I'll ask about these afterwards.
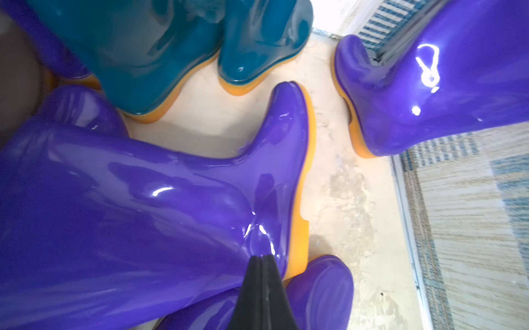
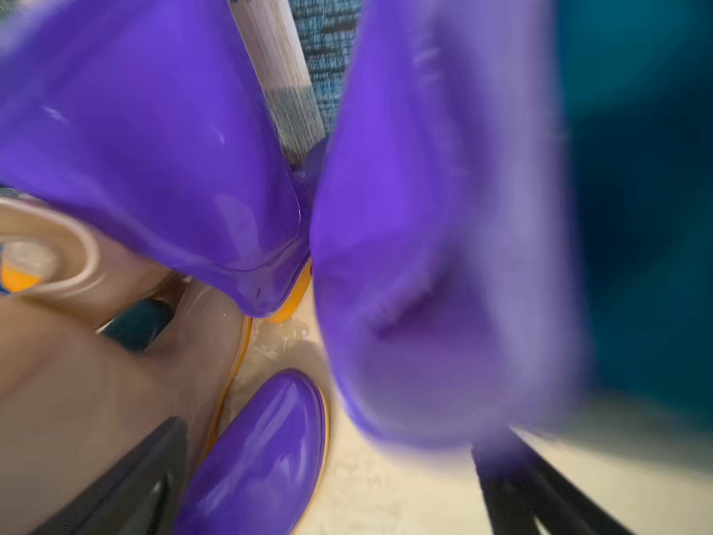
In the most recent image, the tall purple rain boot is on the left.
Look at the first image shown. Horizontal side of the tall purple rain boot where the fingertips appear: left
